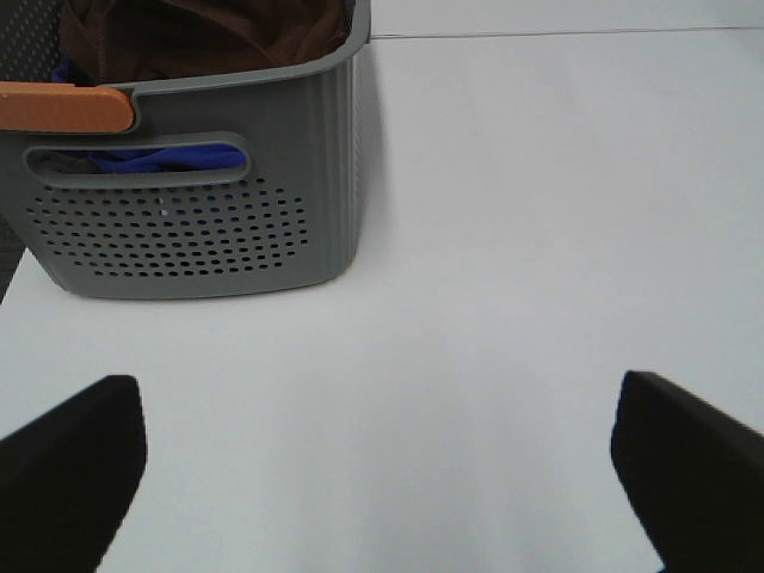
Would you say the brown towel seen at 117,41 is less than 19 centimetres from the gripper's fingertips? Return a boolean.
false
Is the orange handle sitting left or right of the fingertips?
left
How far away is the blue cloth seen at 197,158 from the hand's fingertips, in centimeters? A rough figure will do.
26
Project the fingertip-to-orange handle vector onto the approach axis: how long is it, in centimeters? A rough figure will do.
20
